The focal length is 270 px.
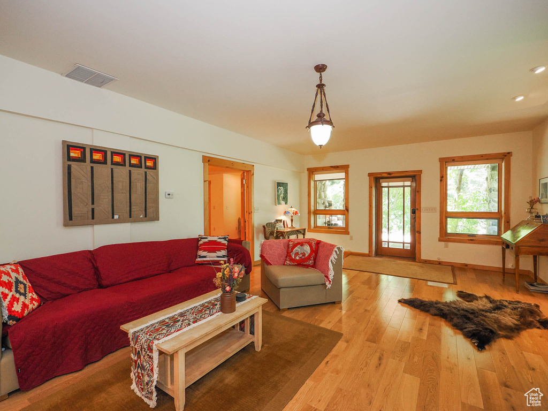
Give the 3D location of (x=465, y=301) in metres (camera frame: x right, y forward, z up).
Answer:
(2.59, 3.59, -1.30)

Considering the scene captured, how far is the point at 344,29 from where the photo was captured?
80.1 inches

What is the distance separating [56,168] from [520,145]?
7304mm

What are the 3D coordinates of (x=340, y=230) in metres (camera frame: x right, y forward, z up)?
(1.75, 6.96, -0.67)

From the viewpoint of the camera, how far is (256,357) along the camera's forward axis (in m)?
2.38

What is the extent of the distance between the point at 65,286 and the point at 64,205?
869 millimetres

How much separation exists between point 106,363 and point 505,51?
4.42 meters

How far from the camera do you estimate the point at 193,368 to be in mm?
1991

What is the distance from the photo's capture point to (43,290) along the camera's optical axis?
2.41m

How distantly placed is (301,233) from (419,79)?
4360 mm

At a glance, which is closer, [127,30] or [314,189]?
[127,30]

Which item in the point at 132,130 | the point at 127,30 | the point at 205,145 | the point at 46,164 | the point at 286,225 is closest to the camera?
the point at 127,30

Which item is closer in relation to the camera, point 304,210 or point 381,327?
point 381,327

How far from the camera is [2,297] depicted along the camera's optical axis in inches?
78.3

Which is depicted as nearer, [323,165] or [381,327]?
[381,327]

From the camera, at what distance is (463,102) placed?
3.52 meters

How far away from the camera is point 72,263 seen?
2.67 meters

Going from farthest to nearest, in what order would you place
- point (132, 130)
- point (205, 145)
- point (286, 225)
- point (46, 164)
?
point (286, 225) > point (205, 145) > point (132, 130) > point (46, 164)

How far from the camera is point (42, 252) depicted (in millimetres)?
2744

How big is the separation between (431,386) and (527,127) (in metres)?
5.04

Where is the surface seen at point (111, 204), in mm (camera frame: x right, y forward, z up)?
(-1975, 3227, 10)

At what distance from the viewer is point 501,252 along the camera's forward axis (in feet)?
17.0

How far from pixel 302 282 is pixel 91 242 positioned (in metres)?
2.58
